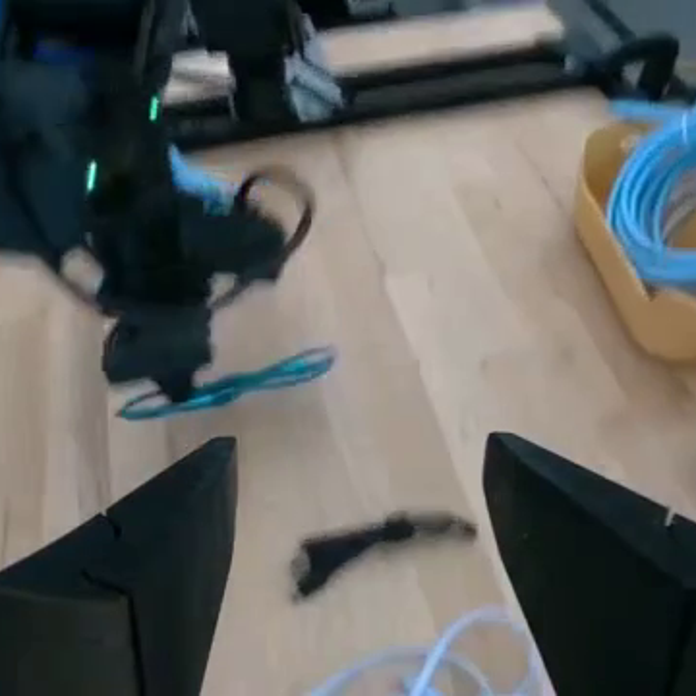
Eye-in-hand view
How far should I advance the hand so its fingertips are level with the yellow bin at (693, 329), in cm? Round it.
31 centimeters
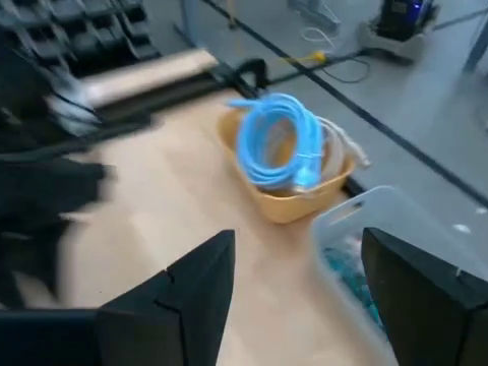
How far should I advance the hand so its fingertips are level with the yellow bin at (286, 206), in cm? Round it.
30 centimeters
